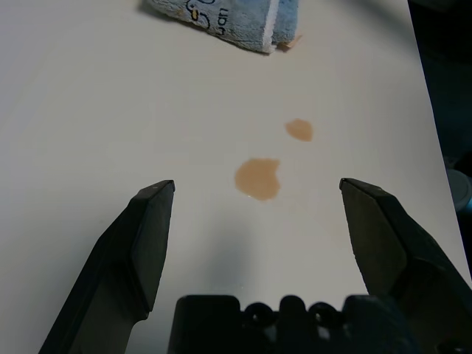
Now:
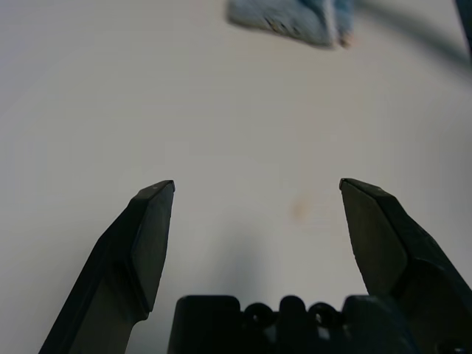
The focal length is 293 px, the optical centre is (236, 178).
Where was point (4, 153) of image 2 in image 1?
out of view
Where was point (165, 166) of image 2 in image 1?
[98, 134]
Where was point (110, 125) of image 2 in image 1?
[30, 90]
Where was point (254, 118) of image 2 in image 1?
[196, 79]
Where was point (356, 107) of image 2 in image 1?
[303, 66]
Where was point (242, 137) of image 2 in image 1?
[184, 100]
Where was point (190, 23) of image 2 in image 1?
out of view
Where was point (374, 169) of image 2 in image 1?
[320, 129]
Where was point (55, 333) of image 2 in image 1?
on the gripper
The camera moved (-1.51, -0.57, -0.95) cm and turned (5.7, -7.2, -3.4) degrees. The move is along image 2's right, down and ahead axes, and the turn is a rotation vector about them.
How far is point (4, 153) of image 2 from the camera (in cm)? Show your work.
In image 1: out of view, so can't triangulate
Estimated depth ≈ 22.6 cm
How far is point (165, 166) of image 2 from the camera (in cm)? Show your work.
In image 1: (98, 134)
Lens distortion: small
Without the rotation = (98, 134) rotated by (-5.7, 7.2, 3.4) degrees = (144, 158)
Parallax in x = 144 - 165 = -21 px
Pixels from centre = 144 - 236 = -92 px
Depth = (focal length × move right - pixels from centre × move ahead) / parallax = (293 × (-1.51) - (-92) × (-0.95)) / (-21) = (-442.43 - 87.4) / (-21) = -529.83 / (-21) = 25.2 cm
